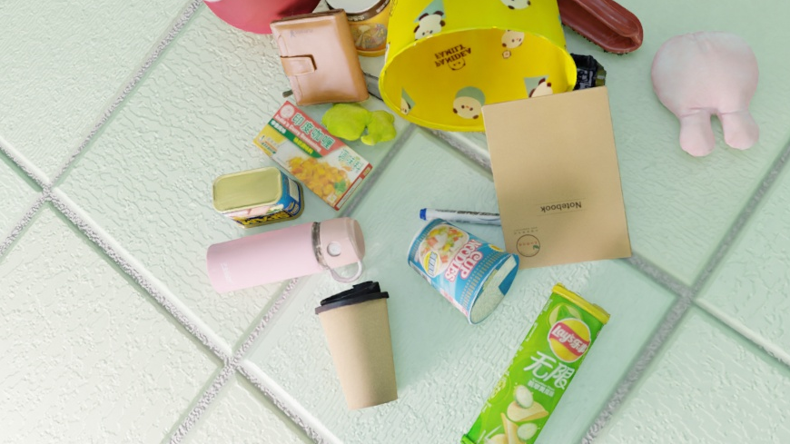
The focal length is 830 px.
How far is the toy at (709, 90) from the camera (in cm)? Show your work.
Edges: (704, 32), (704, 156)
Actual span across the view ≈ 15.0 cm
Apparent span = 156 - 32 = 124 px
Distance = focal length × actual span / apparent span = 830 × 15.0 / 124 = 100.4 cm
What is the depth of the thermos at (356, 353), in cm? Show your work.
Edges: (347, 289), (386, 403)
Actual span across the view ≈ 14.6 cm
Apparent span = √((386 - 347)² + (403 - 289)²) = 120 px
Distance = focal length × actual span / apparent span = 830 × 14.6 / 120 = 101.0 cm
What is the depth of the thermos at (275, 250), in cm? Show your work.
Edges: (206, 270), (363, 238)
Actual span across the view ≈ 20.7 cm
Apparent span = √((363 - 206)² + (270 - 238)²) = 160 px
Distance = focal length × actual span / apparent span = 830 × 20.7 / 160 = 107.4 cm
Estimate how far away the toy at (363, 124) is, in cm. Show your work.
Edges: (322, 116), (396, 133)
Actual span across the view ≈ 10.2 cm
Apparent span = √((396 - 322)² + (133 - 116)²) = 76 px
Distance = focal length × actual span / apparent span = 830 × 10.2 / 76 = 111.4 cm
